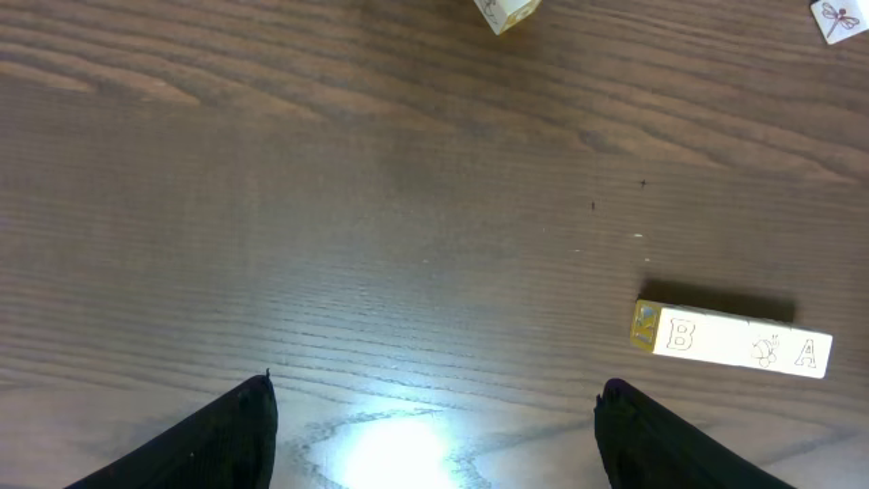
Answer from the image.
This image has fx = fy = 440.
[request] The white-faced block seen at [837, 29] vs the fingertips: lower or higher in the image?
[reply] The white-faced block seen at [837, 29] is higher in the image.
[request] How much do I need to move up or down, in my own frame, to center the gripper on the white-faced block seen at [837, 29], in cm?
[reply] In the gripper frame, the vertical correction needed to align with the white-faced block seen at [837, 29] is 7.3 centimeters up.
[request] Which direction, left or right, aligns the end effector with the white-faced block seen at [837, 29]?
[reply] Relative to my fingers, the white-faced block seen at [837, 29] is on my right.
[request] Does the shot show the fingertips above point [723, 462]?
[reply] Yes.
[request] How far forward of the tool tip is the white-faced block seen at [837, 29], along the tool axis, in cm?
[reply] The fingertips would draw level with the white-faced block seen at [837, 29] after a forward move of 25.6 centimeters.
